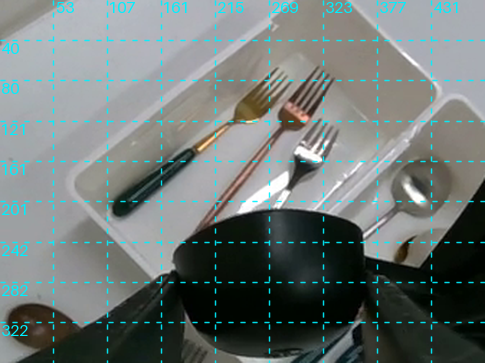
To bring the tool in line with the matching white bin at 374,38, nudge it right.
